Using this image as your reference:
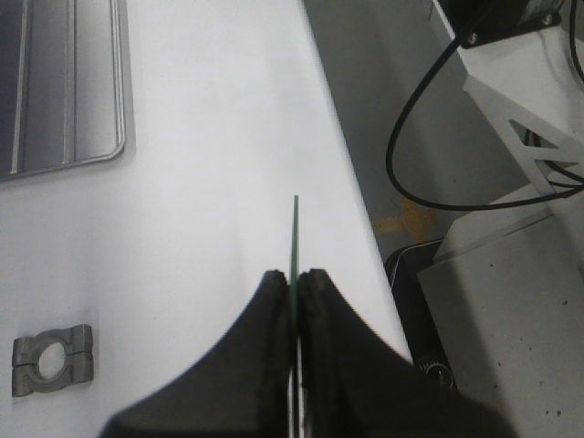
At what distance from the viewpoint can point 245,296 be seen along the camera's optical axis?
1.084ft

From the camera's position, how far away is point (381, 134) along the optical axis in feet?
4.17

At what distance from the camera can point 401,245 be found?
1.13 metres

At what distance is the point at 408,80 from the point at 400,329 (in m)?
1.15

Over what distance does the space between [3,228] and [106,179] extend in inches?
3.46

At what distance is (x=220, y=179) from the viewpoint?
14.61 inches

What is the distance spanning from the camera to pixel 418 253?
1.00 m

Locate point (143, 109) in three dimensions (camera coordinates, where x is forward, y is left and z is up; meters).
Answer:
(0.404, 0.134, 0.080)

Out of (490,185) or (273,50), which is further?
(490,185)

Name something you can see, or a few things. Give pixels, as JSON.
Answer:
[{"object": "board", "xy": [294, 247]}]

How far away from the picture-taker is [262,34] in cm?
43.4

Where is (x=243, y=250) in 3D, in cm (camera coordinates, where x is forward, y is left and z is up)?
(34.5, 3.8, -4.0)

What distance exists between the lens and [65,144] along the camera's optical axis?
0.39m

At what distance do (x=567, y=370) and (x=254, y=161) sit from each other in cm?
48.7

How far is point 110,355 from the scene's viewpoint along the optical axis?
0.32m

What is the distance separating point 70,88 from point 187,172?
0.481 ft

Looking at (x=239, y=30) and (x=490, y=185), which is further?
(x=490, y=185)

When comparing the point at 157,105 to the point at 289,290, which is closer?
the point at 289,290
